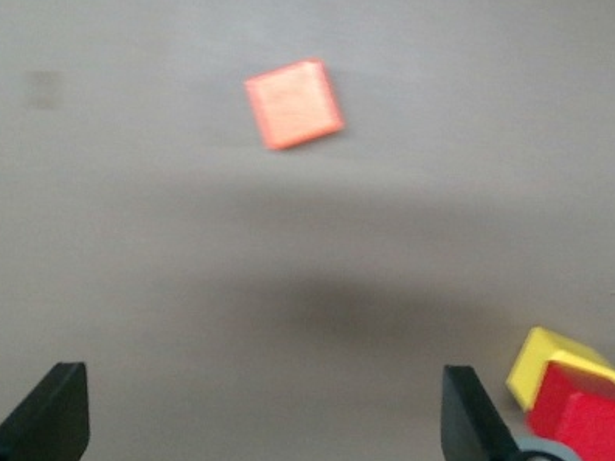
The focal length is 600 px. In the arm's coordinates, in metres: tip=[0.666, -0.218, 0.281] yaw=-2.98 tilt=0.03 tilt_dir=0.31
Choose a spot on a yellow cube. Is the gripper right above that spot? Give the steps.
Yellow cube: pixel (545, 346)
Going straight down, the gripper lands at: (303, 199)
Offset right in the image ≈ 0.173 m
Offset up in the image ≈ -0.106 m
Image right, in the arm's axes = (cos(yaw), sin(yaw)) = (cos(-2.98), sin(-2.98)) = (-0.987, -0.161)
Image up, in the arm's axes = (-sin(yaw), cos(yaw)) = (0.161, -0.987)
Move = offset right × image right + offset up × image up = 0.173 × (-0.987, -0.161) + (-0.106) × (0.161, -0.987) = (-0.188, 0.077) m
New position = tip + move = (0.666, -0.218) + (-0.188, 0.077) = (0.478, -0.141) m
Distance to move = √((-0.188)² + 0.077²) = 0.203 m
Lined up (within 0.02 m)? 0.203 ≥ 0.02, so no
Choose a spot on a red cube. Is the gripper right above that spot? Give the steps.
Red cube: pixel (584, 412)
Going straight down, the gripper lands at: (303, 199)
Offset right in the image ≈ 0.172 m
Offset up in the image ≈ -0.118 m
Image right, in the arm's axes = (cos(yaw), sin(yaw)) = (cos(-2.98), sin(-2.98)) = (-0.987, -0.161)
Image up, in the arm's axes = (-sin(yaw), cos(yaw)) = (0.161, -0.987)
Move = offset right × image right + offset up × image up = 0.172 × (-0.987, -0.161) + (-0.118) × (0.161, -0.987) = (-0.189, 0.089) m
New position = tip + move = (0.666, -0.218) + (-0.189, 0.089) = (0.477, -0.129) m
Distance to move = √((-0.189)² + 0.089²) = 0.209 m
Lined up (within 0.02 m)? 0.209 ≥ 0.02, so no
